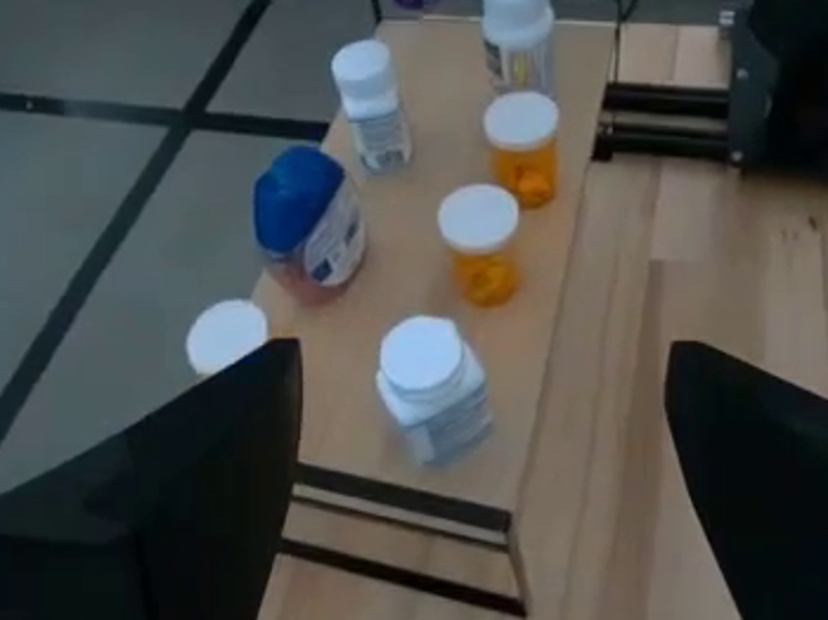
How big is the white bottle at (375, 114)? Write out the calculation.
Physical span ≈ 8.8 cm
Endpoints: (355, 44), (392, 169)
Span in pixels = sqrt((392 - 355)^2 + (169 - 44)^2) = 130 px
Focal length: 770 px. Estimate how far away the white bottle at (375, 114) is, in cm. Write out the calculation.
Depth = focal length * physical span / span in pixels = 770 * 8.8 / 130 = 52.1 cm
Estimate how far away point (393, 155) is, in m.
0.531
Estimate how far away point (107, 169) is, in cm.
210.0
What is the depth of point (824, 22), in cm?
55.6
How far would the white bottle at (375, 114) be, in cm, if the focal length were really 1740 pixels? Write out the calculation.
Depth = focal length * physical span / span in pixels = 1740 * 8.8 / 130 = 117.8 cm
